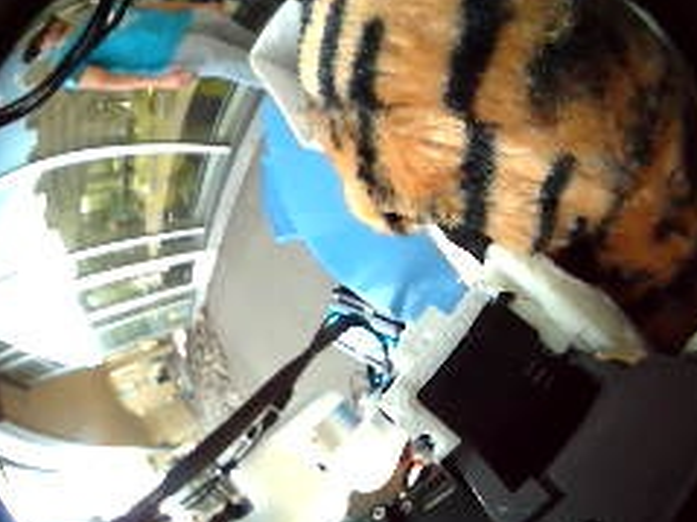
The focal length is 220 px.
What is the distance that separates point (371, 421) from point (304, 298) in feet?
5.122

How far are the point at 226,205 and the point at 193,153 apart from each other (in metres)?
0.679

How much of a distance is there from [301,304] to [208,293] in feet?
8.220

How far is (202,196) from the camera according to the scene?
2.071 m

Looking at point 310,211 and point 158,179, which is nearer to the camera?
point 310,211

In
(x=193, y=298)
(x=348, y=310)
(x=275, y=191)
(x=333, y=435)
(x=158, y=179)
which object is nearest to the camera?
(x=333, y=435)

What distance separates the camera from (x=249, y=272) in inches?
90.86

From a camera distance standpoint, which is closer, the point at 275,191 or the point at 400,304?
the point at 400,304

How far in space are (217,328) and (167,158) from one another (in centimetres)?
302.2

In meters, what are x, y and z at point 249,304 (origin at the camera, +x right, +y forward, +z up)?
(-1.177, 2.458, -0.510)

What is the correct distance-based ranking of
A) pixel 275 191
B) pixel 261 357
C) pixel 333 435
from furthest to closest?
pixel 261 357 → pixel 275 191 → pixel 333 435

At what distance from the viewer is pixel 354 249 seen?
0.494m

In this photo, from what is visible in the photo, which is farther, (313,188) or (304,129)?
(313,188)

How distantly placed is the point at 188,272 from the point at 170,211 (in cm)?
142.3

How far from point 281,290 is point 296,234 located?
107.4 centimetres

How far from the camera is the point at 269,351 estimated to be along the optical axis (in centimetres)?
240.5

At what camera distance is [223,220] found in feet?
7.645

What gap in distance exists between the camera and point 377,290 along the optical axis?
0.479 meters

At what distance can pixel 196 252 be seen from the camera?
2.475 meters

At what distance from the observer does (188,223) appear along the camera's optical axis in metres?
2.161

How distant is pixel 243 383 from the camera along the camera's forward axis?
10.976ft

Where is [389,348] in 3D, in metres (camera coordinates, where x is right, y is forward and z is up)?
(0.104, 0.531, -0.220)

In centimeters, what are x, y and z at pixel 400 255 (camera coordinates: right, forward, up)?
(10.3, 43.2, 1.2)
